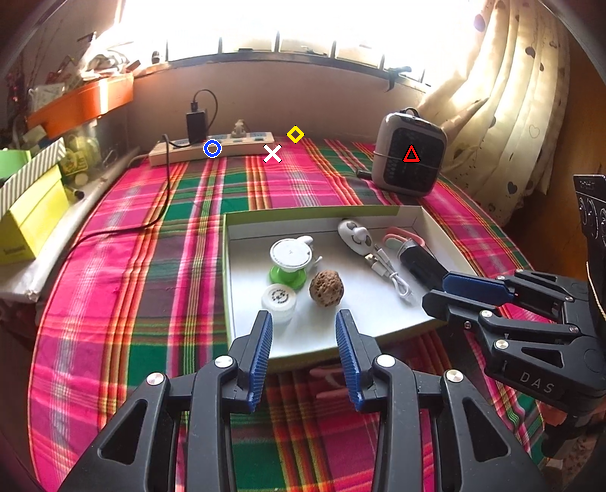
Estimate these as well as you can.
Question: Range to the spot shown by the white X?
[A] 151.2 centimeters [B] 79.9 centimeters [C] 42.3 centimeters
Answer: [C]

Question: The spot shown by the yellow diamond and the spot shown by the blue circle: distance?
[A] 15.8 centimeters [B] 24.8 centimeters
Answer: [B]

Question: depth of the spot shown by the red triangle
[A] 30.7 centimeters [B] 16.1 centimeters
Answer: [A]

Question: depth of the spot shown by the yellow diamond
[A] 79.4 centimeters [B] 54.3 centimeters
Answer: [B]

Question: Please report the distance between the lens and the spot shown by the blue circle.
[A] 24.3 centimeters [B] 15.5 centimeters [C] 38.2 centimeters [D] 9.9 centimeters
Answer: [C]

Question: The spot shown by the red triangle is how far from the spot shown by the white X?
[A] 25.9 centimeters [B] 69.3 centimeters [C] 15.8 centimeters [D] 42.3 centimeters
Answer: [A]

